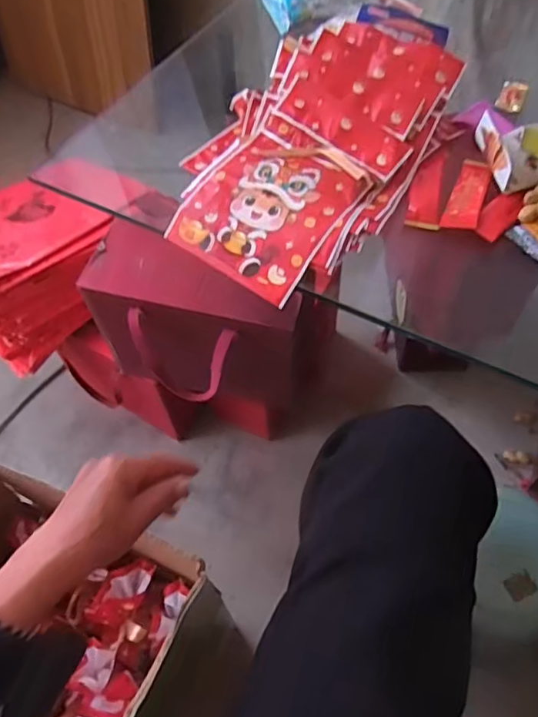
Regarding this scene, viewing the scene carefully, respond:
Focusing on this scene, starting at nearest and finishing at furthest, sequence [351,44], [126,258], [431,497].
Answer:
1. [431,497]
2. [351,44]
3. [126,258]

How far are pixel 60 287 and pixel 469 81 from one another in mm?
742

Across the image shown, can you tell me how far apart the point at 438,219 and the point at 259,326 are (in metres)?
0.207

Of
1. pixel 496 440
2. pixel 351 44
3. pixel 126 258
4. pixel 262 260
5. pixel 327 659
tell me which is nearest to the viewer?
pixel 327 659

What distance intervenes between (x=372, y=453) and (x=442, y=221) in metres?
0.249

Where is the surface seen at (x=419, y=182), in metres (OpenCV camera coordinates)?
(0.148, -0.174, 0.555)

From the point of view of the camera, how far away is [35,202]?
2.877 ft

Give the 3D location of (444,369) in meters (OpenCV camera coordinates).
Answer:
(0.296, 0.018, 0.947)

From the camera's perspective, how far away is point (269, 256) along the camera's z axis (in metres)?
0.519

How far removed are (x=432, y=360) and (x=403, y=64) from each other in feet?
1.633

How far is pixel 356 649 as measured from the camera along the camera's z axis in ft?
1.219

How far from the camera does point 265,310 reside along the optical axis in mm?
601

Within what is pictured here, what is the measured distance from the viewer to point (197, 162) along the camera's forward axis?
60.8 cm

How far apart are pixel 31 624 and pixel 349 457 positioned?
239 mm

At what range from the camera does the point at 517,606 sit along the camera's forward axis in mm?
683

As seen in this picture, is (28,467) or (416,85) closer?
(416,85)

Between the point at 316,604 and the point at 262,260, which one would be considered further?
the point at 262,260

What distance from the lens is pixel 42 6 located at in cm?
126.1

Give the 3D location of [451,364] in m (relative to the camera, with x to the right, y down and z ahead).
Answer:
(0.305, 0.010, 0.938)

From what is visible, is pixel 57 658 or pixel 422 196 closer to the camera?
pixel 57 658

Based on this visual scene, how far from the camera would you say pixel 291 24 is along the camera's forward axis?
0.725 metres

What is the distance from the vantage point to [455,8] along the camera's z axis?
89.9 centimetres

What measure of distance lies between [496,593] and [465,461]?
0.359m
